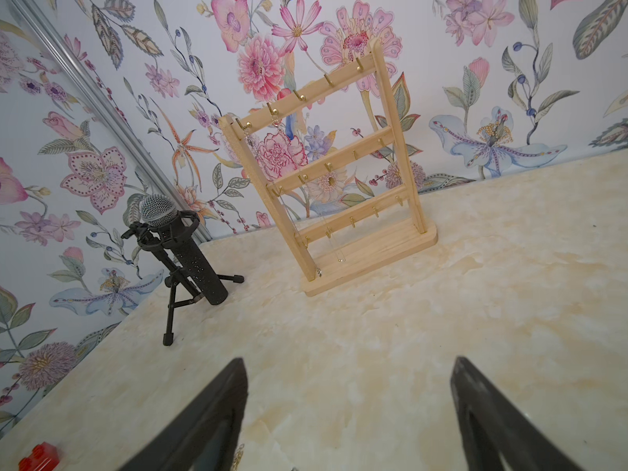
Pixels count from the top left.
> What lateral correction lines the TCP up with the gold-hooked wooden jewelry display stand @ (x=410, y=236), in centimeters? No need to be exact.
10 to the right
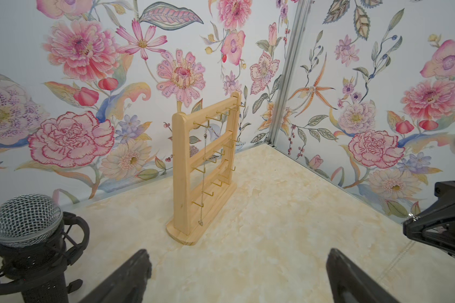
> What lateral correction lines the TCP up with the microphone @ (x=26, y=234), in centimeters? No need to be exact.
22 to the left
